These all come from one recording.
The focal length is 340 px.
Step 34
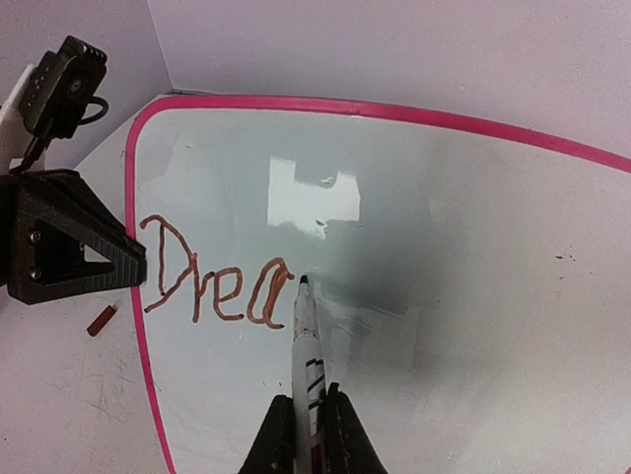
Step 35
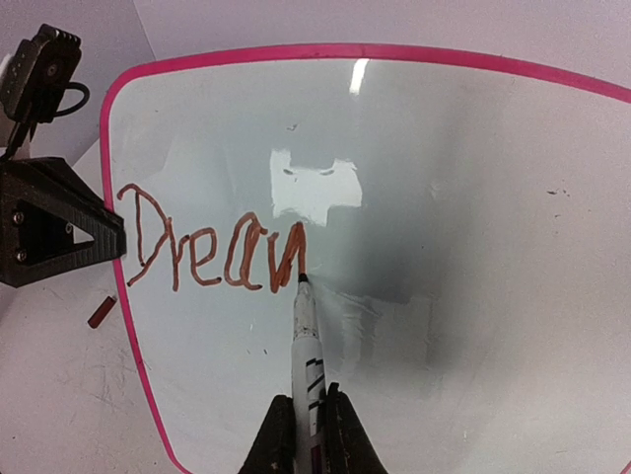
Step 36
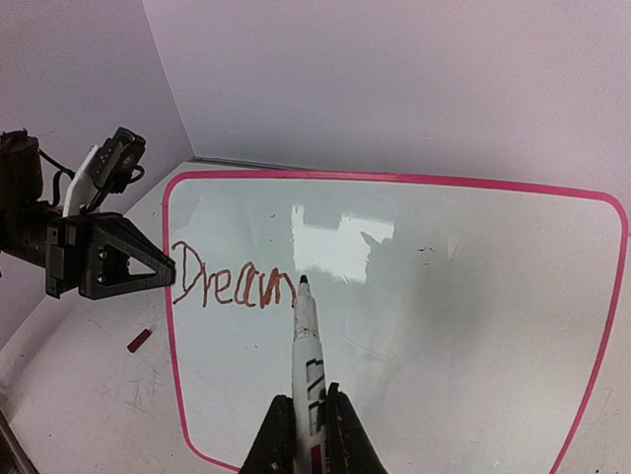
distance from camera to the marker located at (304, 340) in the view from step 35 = 10.7 cm
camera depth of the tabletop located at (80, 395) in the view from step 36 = 39.0 cm
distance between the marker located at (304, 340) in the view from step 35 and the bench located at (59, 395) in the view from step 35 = 36.9 cm
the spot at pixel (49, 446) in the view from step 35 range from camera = 25.2 cm
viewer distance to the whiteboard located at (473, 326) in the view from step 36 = 21.1 cm
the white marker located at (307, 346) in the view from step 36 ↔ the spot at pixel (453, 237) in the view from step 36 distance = 14.5 cm
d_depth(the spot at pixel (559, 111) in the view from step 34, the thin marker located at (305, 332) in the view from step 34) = 26.9 cm
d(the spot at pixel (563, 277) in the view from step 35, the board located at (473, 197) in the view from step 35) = 6.0 cm
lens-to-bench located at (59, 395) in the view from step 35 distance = 29.0 cm
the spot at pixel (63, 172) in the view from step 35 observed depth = 16.2 cm
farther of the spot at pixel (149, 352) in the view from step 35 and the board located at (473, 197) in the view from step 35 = the spot at pixel (149, 352) in the view from step 35
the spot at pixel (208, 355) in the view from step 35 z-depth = 16.8 cm
